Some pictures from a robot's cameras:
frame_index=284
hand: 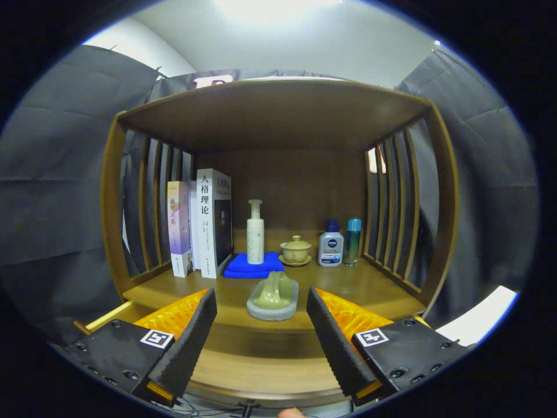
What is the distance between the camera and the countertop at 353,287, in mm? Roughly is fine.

333 millimetres

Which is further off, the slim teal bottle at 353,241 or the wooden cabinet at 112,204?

the slim teal bottle

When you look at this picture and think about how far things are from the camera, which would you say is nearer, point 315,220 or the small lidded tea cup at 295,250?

the small lidded tea cup at 295,250

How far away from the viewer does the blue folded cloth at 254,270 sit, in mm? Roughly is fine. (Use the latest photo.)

391 millimetres

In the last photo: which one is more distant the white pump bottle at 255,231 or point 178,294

the white pump bottle at 255,231

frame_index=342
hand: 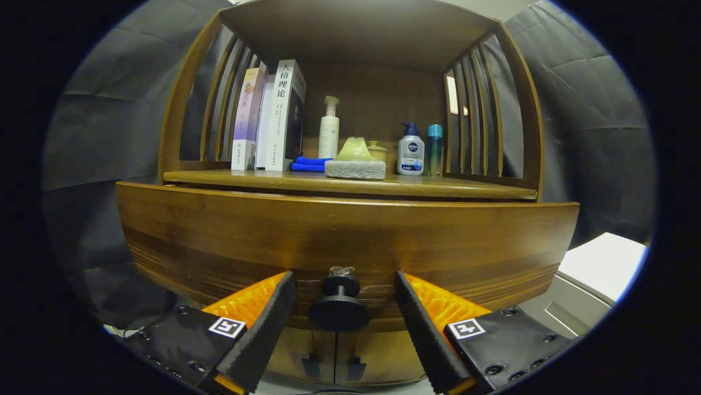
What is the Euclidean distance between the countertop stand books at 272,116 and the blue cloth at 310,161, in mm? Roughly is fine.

125 millimetres

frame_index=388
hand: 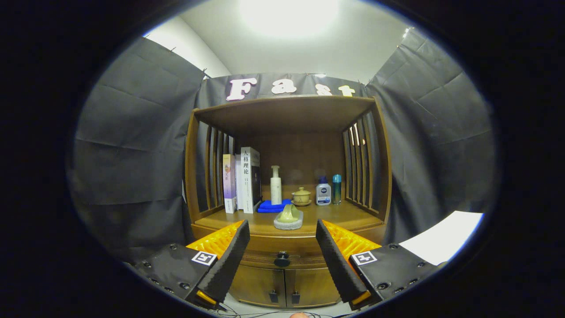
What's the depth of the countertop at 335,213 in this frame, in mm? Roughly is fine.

444 millimetres

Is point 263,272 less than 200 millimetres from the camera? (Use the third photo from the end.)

no

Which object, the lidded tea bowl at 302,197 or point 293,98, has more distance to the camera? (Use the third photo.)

the lidded tea bowl at 302,197

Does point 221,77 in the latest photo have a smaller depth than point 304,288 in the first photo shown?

no

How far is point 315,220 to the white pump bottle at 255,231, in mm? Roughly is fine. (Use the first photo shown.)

195 millimetres

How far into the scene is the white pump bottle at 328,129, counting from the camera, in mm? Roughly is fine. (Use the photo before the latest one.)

435 millimetres

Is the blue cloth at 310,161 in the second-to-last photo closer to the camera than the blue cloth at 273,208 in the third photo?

yes

